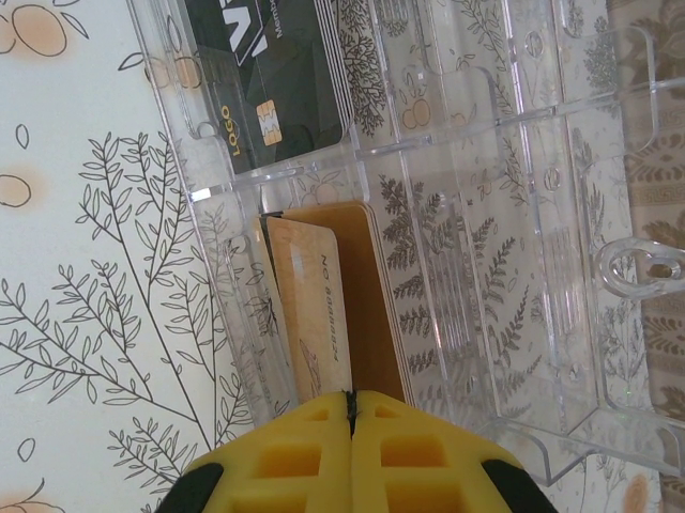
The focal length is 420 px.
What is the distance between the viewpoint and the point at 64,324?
115 mm

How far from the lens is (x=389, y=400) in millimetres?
86

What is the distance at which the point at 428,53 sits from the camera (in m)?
0.180

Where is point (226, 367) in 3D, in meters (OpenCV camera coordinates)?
(-0.040, 0.037, 0.140)

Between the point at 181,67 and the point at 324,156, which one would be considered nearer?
the point at 181,67

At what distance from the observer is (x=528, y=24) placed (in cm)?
21.6

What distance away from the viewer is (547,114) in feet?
0.752

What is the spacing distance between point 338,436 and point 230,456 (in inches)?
0.70

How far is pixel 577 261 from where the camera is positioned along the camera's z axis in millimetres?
252

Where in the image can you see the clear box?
(514,268)

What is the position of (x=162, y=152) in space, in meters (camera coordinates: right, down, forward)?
(-0.056, -0.032, 0.126)

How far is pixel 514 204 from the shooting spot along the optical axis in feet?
0.711

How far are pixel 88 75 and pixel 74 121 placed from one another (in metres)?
0.014

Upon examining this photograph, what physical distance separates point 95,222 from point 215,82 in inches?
2.12

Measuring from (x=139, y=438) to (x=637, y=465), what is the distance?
1.156 ft

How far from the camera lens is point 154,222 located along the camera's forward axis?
0.126 meters

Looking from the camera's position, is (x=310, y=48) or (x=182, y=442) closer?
(x=310, y=48)

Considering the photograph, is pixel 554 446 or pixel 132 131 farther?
pixel 554 446
